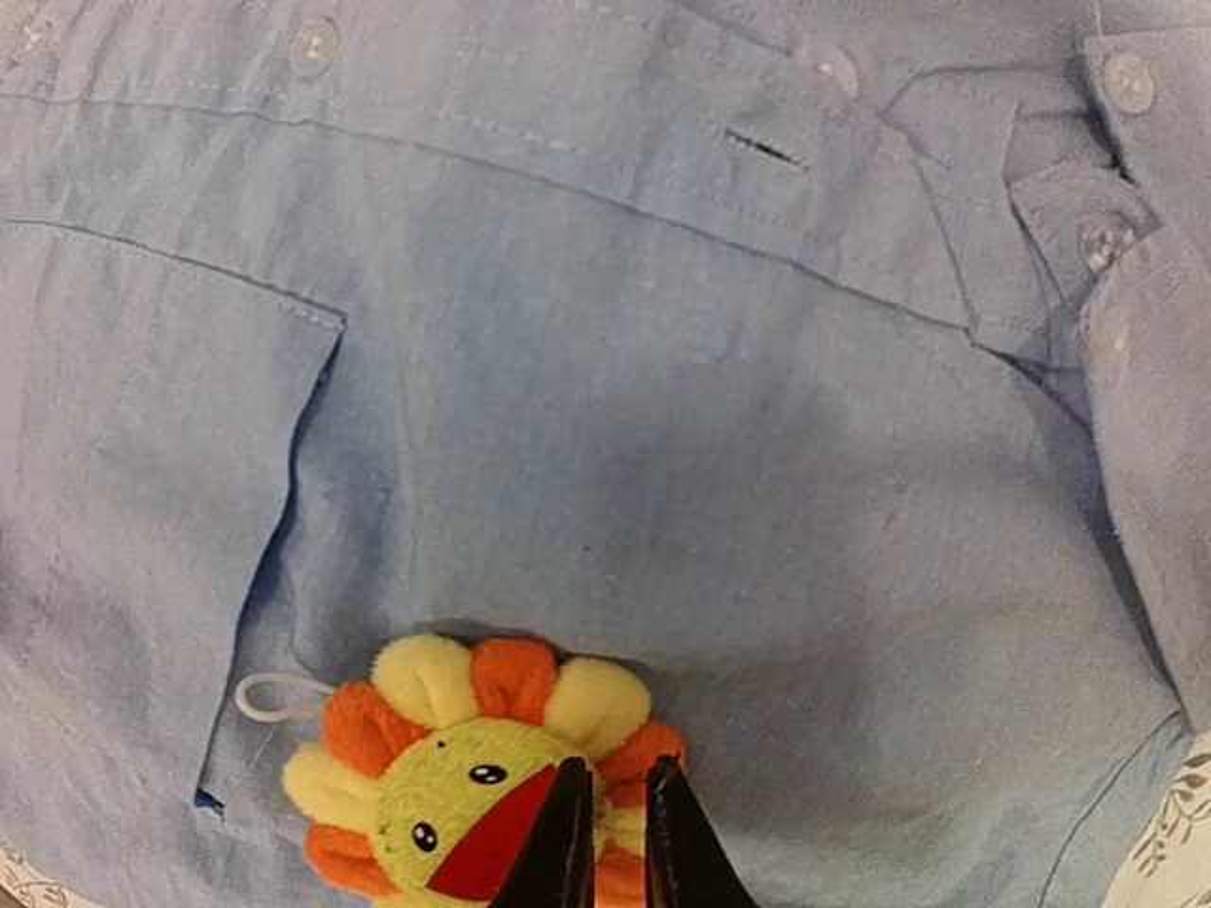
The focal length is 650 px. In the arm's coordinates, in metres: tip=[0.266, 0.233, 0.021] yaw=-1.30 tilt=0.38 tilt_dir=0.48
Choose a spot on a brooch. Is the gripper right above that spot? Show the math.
Brooch: pixel (455, 778)
Going straight down, the gripper lands at: (617, 780)
Gap right in the picture ≈ -0.023 m
Gap up in the picture ≈ 0.006 m
Picture right, in the arm's axes = (cos(yaw), sin(yaw)) = (cos(-1.30), sin(-1.30)) = (0.267, -0.964)
Picture up, in the arm's axes = (-sin(yaw), cos(yaw)) = (0.964, 0.267)
Move = gap right × picture right + gap up × picture up = -0.023 × (0.267, -0.964) + 0.006 × (0.964, 0.267) = (0.000, 0.024) m
Goal = tip + move = (0.266, 0.233) + (0.000, 0.024) = (0.266, 0.257) m
Distance to move = √(0.000² + 0.024²) = 0.024 m
Lined up (within 0.02 m)? 0.024 ≥ 0.02, so no
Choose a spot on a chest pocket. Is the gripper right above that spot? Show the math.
Chest pocket: pixel (154, 530)
Going straight down, the gripper lands at: (617, 780)
Gap right in the picture ≈ -0.093 m
Gap up in the picture ≈ 0.038 m
Picture right, in the arm's axes = (cos(yaw), sin(yaw)) = (cos(-1.30), sin(-1.30)) = (0.267, -0.964)
Picture up, in the arm's axes = (-sin(yaw), cos(yaw)) = (0.964, 0.267)
Move = gap right × picture right + gap up × picture up = -0.093 × (0.267, -0.964) + 0.038 × (0.964, 0.267) = (0.012, 0.100) m
Goal = tip + move = (0.266, 0.233) + (0.012, 0.100) = (0.278, 0.333) m
Distance to move = √(0.012² + 0.100²) = 0.101 m
Lined up (within 0.02 m)? 0.101 ≥ 0.02, so no
